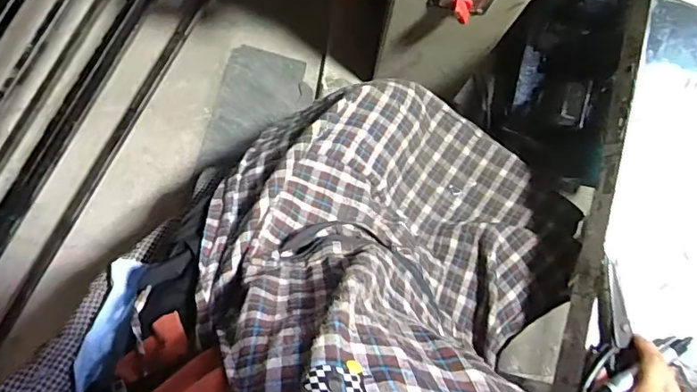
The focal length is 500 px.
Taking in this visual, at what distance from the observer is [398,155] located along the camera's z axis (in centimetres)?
67.9

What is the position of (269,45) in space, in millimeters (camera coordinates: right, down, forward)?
(-200, -385, 1299)

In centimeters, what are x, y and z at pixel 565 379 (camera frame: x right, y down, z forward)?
(23.5, 19.9, 53.6)

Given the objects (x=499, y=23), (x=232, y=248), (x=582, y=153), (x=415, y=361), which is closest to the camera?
(x=415, y=361)

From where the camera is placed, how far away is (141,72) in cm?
122.5

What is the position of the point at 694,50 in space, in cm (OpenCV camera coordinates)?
(38.9, -16.3, 56.3)

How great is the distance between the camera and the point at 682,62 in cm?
57.3

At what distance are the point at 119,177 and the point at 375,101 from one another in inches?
30.10

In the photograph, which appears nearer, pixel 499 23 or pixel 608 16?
pixel 499 23

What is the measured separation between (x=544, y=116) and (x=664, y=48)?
0.480 meters

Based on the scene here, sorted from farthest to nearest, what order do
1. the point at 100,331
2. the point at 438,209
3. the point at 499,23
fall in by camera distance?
1. the point at 499,23
2. the point at 438,209
3. the point at 100,331

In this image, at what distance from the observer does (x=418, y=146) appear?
71.4 centimetres

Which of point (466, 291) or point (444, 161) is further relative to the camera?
point (444, 161)

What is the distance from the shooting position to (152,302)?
1.715 ft

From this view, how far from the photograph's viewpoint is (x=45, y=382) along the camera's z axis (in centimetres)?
56.2

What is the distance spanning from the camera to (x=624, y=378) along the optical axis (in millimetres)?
481

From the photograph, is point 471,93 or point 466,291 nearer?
point 466,291

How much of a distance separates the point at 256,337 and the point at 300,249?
0.593ft

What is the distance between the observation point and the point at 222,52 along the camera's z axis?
1252 mm

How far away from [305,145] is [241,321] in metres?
0.264

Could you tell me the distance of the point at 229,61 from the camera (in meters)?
1.258

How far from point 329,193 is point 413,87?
22.2 cm

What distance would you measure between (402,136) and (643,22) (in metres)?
0.307
